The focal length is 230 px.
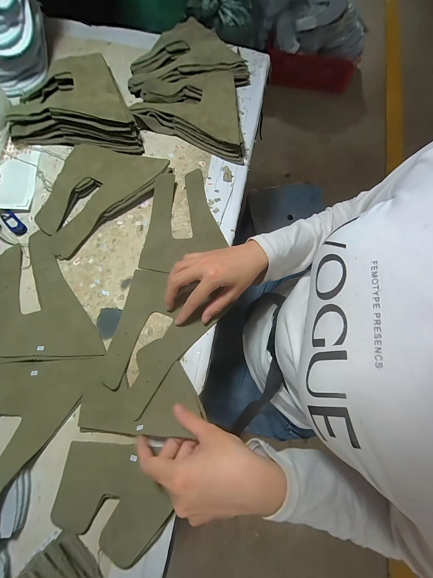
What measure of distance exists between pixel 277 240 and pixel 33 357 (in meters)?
0.35

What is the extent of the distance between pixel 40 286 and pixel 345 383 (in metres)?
0.39

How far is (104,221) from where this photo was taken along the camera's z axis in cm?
35.7

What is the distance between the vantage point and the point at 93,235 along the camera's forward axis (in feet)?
1.16

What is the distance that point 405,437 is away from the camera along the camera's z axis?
142 mm

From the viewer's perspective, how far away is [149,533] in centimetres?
24.6

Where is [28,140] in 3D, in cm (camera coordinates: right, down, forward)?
(-31.8, -25.1, 38.8)

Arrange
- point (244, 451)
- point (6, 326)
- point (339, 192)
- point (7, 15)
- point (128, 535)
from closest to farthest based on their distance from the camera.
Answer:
point (244, 451), point (128, 535), point (6, 326), point (7, 15), point (339, 192)

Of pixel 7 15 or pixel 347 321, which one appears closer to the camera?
pixel 347 321

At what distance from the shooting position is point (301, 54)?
1408mm

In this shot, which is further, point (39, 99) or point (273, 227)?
point (273, 227)

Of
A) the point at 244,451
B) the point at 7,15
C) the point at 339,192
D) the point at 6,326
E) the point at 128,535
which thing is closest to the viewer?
the point at 244,451

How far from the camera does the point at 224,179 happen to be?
385 mm

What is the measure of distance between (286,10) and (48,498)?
6.812 ft

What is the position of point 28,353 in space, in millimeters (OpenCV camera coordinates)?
(-242, 83, 296)

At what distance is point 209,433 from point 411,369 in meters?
0.18

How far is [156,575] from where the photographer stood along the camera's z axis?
0.801 ft

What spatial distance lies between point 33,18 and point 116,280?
1.513 feet

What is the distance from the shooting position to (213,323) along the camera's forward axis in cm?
31.6

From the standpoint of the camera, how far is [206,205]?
37.0cm

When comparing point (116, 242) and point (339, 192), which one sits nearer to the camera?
point (116, 242)

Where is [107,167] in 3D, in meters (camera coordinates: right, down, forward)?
(-0.173, -0.192, 0.364)

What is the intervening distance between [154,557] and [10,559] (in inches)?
5.88
